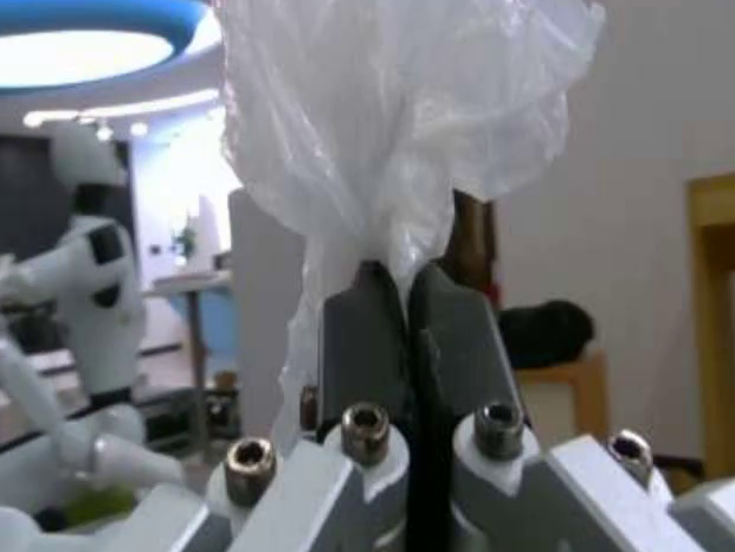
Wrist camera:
### Does the point at 31,287 fall at a range of less than 0.72m from the camera?
No.

### Tell me the distance from the viewpoint to the point at 625,89. Answer in a sentence.
Seen from the camera, the point at 625,89 lies at a depth of 2.2m.

### Where along the depth axis is the point at 130,440, counting from the camera? Answer in a sentence.
In camera coordinates, the point at 130,440 has a depth of 1.6m.

### Which has more distance from the camera: the point at 696,106 or the point at 259,286? Answer in a sentence.
Ranking the point at 259,286 and the point at 696,106 by depth, the farther comes out as the point at 259,286.

### What is the direct line distance between the point at 82,312 and the point at 31,287? Answer in a sentence.
The point at 31,287 lies at a distance from the point at 82,312 of about 0.2m.

